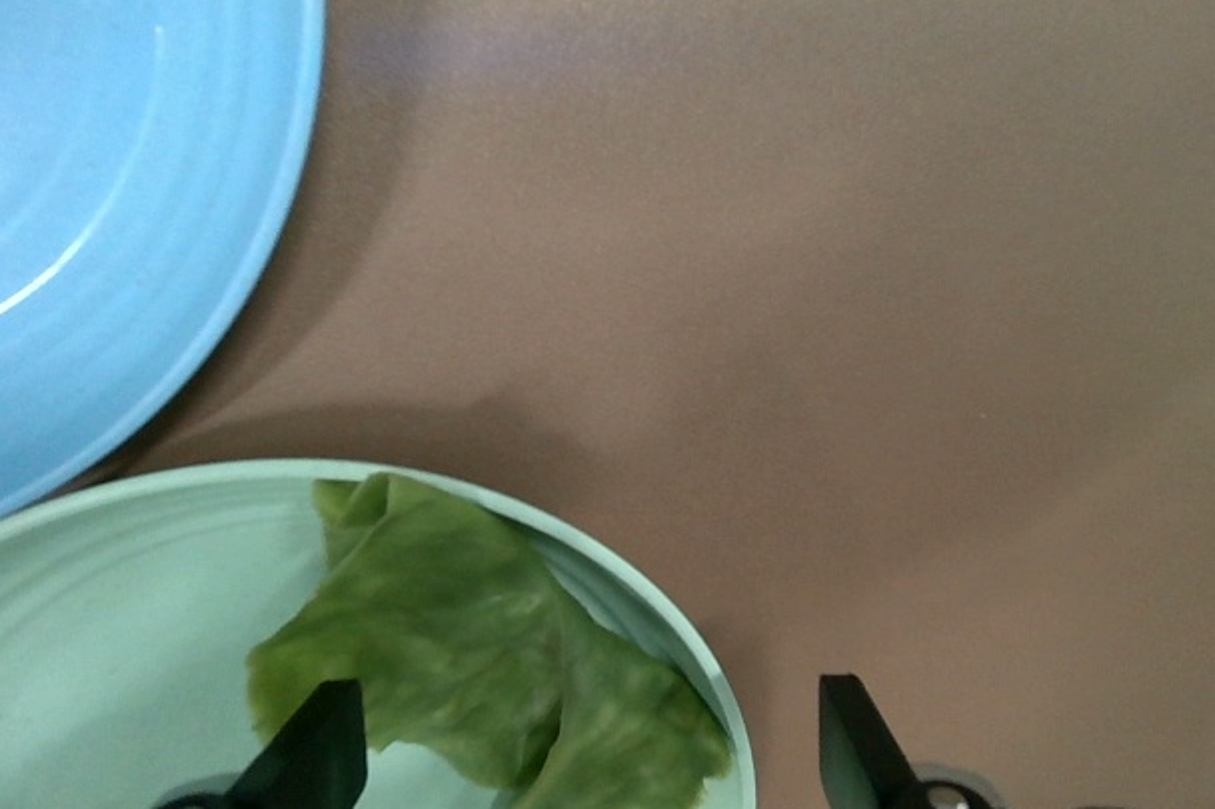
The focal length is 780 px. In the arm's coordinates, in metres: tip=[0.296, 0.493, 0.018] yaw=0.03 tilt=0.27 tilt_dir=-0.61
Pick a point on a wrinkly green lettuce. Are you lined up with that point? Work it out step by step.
Wrinkly green lettuce: at (476, 658)
Going straight down, the gripper lands at: (593, 688)
Offset right in the image: about -0.023 m
Offset up in the image: about 0.017 m
Image right, in the arm's axes = (cos(yaw), sin(yaw)) = (cos(0.03), sin(0.03)) = (1.000, 0.030)
Image up, in the arm's axes = (-sin(yaw), cos(yaw)) = (-0.030, 1.000)
Move = offset right * image right + offset up * image up = -0.023 * (1.000, 0.030) + 0.017 * (-0.030, 1.000) = (-0.024, 0.016) m
Goal = tip + move = (0.296, 0.493) + (-0.024, 0.016) = (0.272, 0.509) m
Distance to move = sqrt((-0.024)^2 + 0.016^2) = 0.029 m
Lined up (within 0.02 m)? 0.029 >= 0.02, so no
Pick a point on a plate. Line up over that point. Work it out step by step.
Plate: at (144, 584)
Going straight down, the gripper lands at: (593, 688)
Offset right in the image: about -0.087 m
Offset up in the image: about 0.028 m
Image right, in the arm's axes = (cos(yaw), sin(yaw)) = (cos(0.03), sin(0.03)) = (1.000, 0.030)
Image up, in the arm's axes = (-sin(yaw), cos(yaw)) = (-0.030, 1.000)
Move = offset right * image right + offset up * image up = -0.087 * (1.000, 0.030) + 0.028 * (-0.030, 1.000) = (-0.088, 0.025) m
Goal = tip + move = (0.296, 0.493) + (-0.088, 0.025) = (0.208, 0.518) m
Distance to move = sqrt((-0.088)^2 + 0.025^2) = 0.091 m
Lined up to begin with (within 0.02 m)? 0.091 >= 0.02, so no
